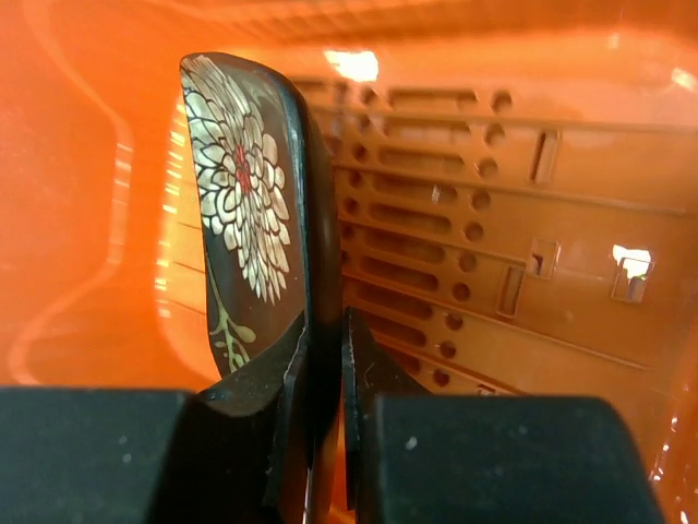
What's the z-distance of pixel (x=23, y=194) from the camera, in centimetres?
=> about 26.7 cm
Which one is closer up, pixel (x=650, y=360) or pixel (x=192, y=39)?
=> pixel (x=650, y=360)
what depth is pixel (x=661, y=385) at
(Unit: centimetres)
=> about 17.0 cm
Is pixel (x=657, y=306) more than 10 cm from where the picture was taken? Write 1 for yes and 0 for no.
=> 1
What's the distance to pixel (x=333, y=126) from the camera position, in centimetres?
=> about 25.9 cm
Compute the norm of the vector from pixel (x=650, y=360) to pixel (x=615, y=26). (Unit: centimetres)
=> about 13.5 cm
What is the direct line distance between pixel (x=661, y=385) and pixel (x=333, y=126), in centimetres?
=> about 21.0 cm
